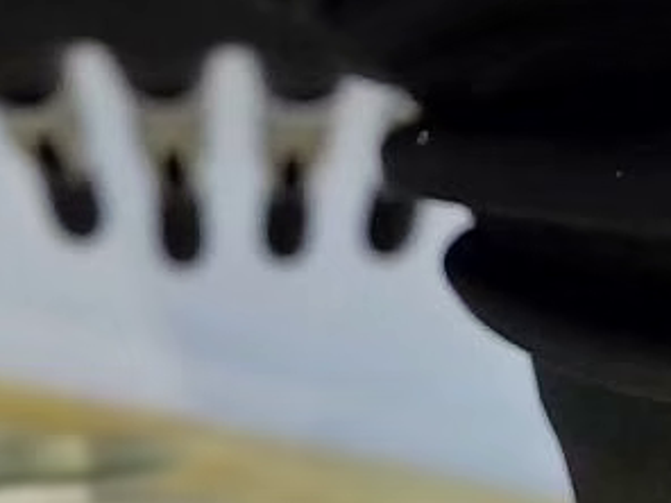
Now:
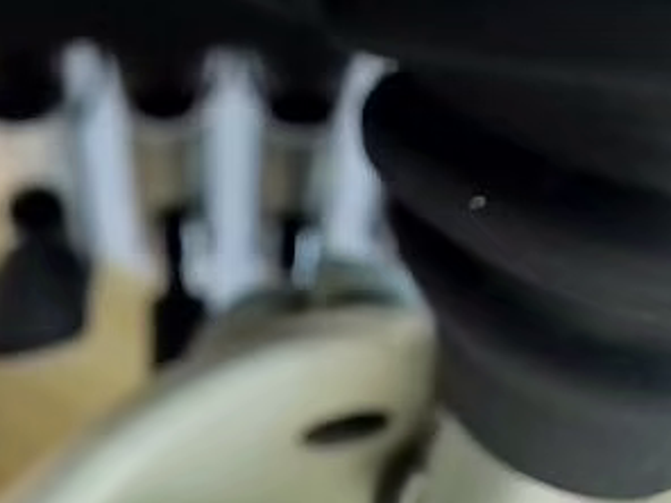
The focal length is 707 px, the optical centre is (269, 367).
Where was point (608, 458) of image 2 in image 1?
out of view
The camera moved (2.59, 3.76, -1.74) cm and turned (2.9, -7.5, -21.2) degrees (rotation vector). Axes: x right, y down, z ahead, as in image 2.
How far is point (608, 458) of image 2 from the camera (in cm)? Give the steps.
Match in image 1: out of view, so can't triangulate
Depth by eye ≈ 9.3 cm
